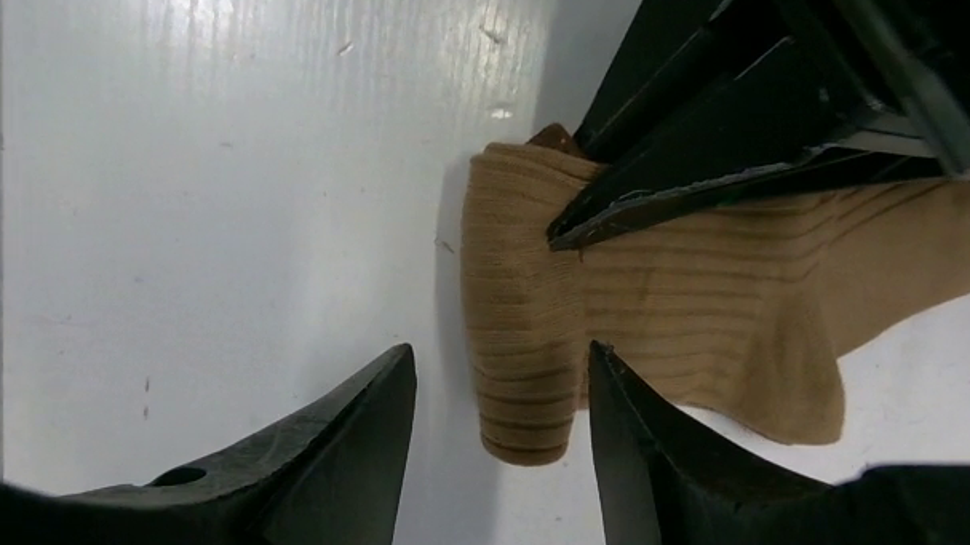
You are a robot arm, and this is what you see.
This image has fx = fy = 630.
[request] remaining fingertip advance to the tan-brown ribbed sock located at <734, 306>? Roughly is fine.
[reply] 0.04 meters
